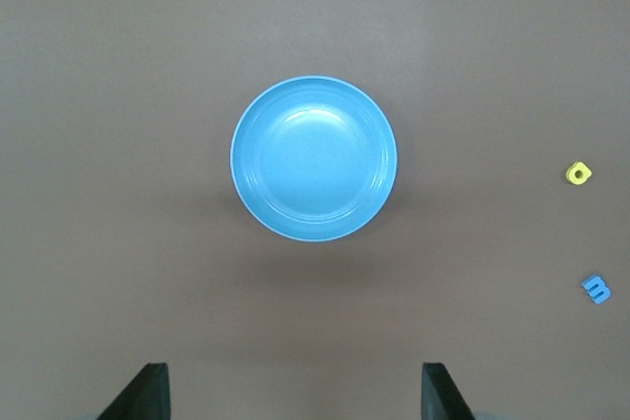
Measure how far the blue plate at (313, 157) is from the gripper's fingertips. 384 mm, roughly.
